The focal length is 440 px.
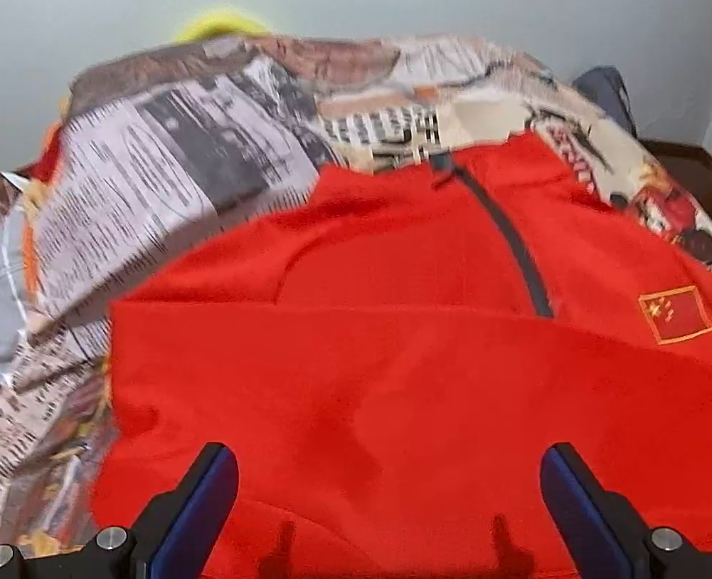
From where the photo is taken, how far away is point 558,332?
229 millimetres

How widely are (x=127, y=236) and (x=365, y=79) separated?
0.334 meters

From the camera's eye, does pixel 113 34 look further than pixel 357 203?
Yes

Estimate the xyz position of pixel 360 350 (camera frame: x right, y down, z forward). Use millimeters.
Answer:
(3, 34, 244)

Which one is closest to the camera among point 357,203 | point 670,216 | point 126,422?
point 126,422

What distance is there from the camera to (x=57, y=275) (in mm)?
314

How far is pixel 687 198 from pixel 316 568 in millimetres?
554

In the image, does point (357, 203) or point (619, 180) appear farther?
point (619, 180)

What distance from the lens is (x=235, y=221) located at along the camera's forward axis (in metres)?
0.366

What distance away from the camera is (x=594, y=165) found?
0.398m

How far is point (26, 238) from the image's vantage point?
317 millimetres

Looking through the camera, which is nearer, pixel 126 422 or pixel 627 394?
pixel 627 394

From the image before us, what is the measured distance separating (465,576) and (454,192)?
0.259 metres

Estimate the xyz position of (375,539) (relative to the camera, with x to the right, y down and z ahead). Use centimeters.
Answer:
(0.7, 10.6, 16.4)

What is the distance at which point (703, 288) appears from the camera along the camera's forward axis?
25.7 centimetres

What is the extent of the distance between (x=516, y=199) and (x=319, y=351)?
182mm

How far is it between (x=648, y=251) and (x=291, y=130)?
1.099 feet

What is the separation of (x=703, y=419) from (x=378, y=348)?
0.670 feet

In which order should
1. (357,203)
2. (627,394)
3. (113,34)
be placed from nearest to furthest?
(627,394), (357,203), (113,34)

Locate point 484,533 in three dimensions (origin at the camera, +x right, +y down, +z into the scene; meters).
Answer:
(0.055, 0.106, 0.164)

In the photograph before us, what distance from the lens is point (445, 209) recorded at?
303 mm

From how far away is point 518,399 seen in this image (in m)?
0.210

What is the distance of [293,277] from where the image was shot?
28.3cm
